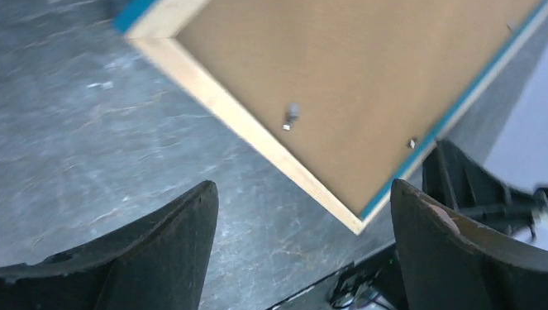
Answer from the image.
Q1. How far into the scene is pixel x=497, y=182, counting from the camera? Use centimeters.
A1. Pixel x=497, y=182 sits about 36.5 centimeters away.

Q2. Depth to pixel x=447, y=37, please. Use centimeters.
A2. Roughly 33.0 centimeters.

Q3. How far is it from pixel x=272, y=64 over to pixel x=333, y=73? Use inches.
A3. About 2.3 inches apart.

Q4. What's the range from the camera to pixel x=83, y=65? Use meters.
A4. 0.173 meters.

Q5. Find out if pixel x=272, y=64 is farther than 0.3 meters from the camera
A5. no

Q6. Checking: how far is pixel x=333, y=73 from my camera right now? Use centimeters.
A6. The depth is 26.5 centimeters.

